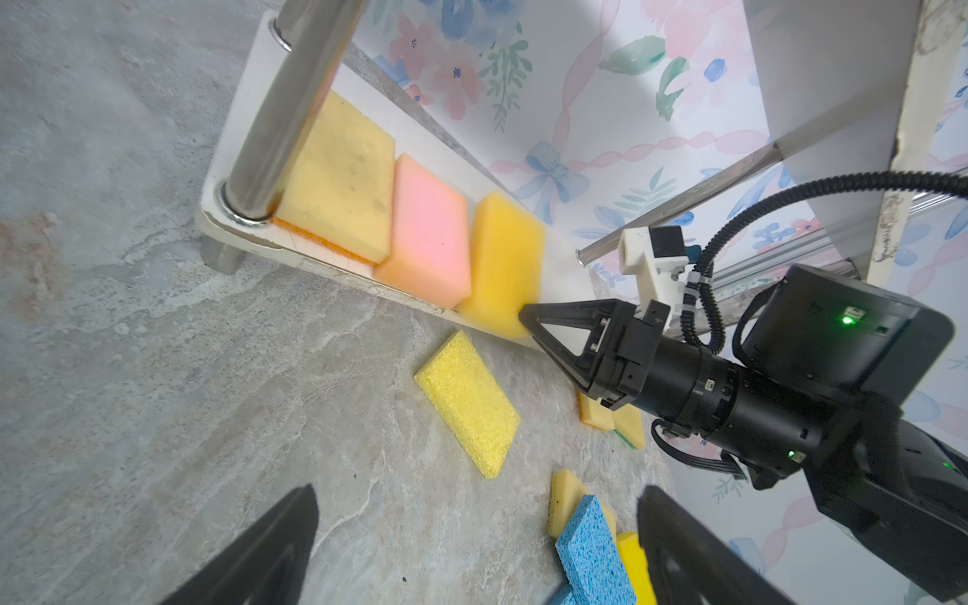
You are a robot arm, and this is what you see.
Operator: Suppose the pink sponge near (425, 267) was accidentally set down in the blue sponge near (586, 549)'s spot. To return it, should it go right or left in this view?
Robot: left
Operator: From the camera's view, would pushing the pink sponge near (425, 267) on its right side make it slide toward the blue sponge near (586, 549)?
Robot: no
